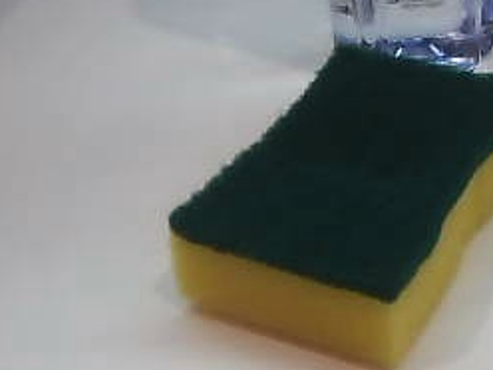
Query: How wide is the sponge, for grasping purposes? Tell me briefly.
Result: The sponge measures 7.0 centimetres across.
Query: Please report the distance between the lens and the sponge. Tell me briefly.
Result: The distance from the camera to the sponge is 23.5 centimetres.
